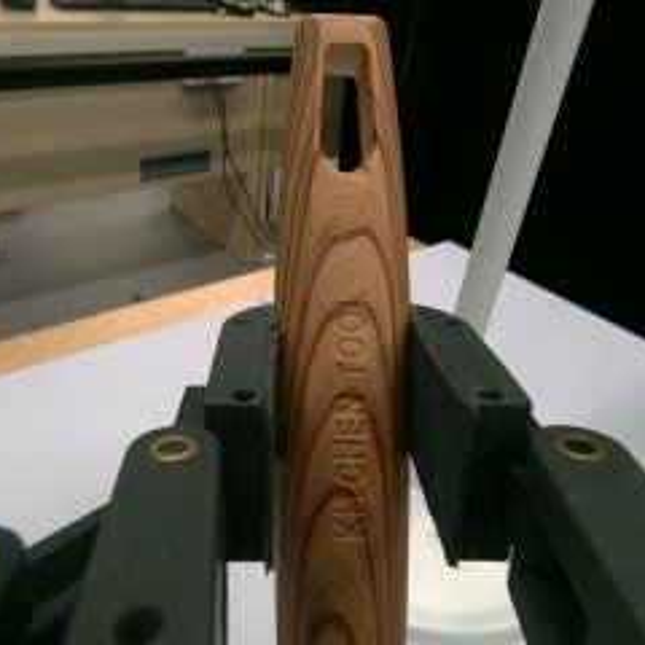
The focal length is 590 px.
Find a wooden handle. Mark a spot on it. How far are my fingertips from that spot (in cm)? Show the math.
Where the fingertips would meet: pixel (329, 361), depth: about 11.4 cm
Wooden handle: pixel (339, 272), depth: about 9.5 cm
Ahead = object depth - fingertip depth = 9.5 - 11.4 = -1.9 cm
Right of the fingertips: about 0.0 cm
Down from the fingertips: about -1.6 cm
Distance = sqrt(ahead^2 + right^2 + down^2) = sqrt((-1.9)^2 + 0.0^2 + (-1.6)^2) = 2.5 cm
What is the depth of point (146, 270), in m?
1.946
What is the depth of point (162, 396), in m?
0.454
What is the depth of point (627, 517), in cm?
5.8
